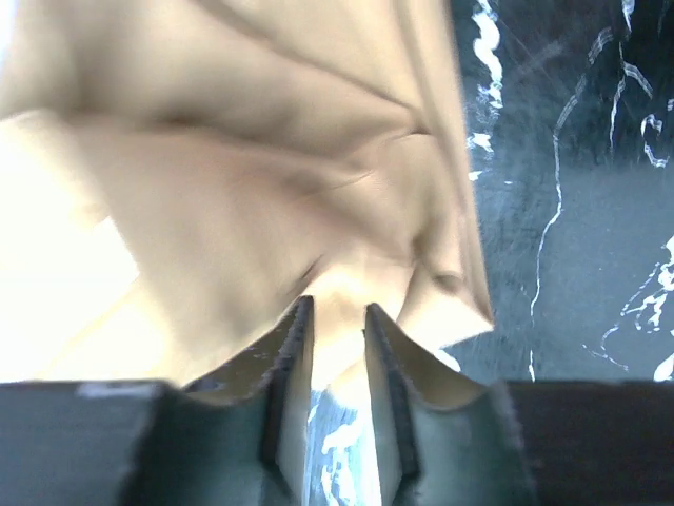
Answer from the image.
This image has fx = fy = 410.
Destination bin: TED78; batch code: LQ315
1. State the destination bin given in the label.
The destination bin is TED78.
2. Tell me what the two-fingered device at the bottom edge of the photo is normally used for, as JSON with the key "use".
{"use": "grasping and holding objects"}
3. Tell me the sideways offset of the cloth located at 262,158 relative to the end effector.
left by 3.0 cm
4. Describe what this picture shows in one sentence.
A dark two-fingered gripper is at a crumpled beige cloth lying on a black marbled surface with white veins.
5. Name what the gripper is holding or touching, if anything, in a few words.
A beige cloth
